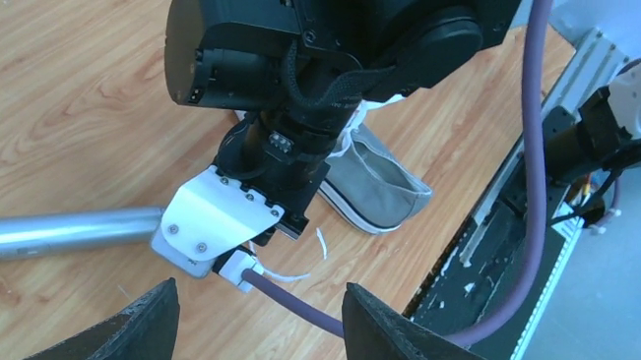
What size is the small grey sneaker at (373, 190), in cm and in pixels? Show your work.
Real size ≈ 8.9 cm
Edge pixels: (339, 156), (404, 220)
Apparent size = √((404 - 339)² + (220 - 156)²) = 91 px
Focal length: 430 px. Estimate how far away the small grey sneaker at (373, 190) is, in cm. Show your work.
Depth = focal length × real size / apparent size = 430 × 8.9 / 91 = 42.1 cm
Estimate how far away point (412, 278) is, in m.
0.454
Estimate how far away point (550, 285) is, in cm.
50.2
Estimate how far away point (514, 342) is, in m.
0.465
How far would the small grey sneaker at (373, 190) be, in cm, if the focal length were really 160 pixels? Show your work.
Depth = focal length × real size / apparent size = 160 × 8.9 / 91 = 15.6 cm
